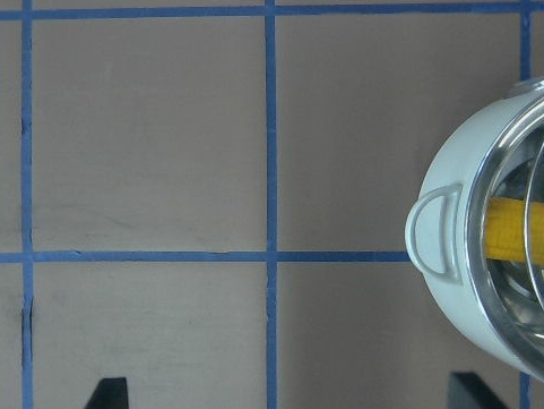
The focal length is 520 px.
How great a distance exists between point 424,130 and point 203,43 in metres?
0.229

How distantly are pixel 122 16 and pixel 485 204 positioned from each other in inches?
14.59

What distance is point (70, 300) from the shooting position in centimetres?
50.5

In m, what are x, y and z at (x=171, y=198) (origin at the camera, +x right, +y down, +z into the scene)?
(-0.098, -0.005, 0.505)

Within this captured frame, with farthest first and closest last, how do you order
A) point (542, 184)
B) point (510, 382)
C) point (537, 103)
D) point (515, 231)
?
point (510, 382), point (542, 184), point (515, 231), point (537, 103)

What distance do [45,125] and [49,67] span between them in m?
0.057

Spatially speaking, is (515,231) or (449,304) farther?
(449,304)

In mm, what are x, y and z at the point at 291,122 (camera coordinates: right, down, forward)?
(18, -79, 506)

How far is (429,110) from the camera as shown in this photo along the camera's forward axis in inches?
19.98

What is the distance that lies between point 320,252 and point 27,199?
29.1cm

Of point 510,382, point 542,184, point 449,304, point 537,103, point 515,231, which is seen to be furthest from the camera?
point 510,382

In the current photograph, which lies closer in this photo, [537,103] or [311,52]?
[537,103]

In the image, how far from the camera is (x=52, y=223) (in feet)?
1.652

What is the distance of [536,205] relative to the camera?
0.428 metres

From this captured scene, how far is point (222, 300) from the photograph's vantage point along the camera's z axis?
1.662 ft

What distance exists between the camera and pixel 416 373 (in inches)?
20.07

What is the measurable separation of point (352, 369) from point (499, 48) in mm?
338

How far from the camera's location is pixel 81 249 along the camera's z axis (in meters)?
0.504

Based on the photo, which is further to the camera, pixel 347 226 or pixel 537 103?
pixel 347 226

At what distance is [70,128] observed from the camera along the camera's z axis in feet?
1.650

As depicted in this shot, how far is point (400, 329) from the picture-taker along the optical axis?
50.9 cm

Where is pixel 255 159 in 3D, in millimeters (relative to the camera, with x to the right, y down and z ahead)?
(-17, -44, 506)

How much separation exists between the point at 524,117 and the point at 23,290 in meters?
0.464
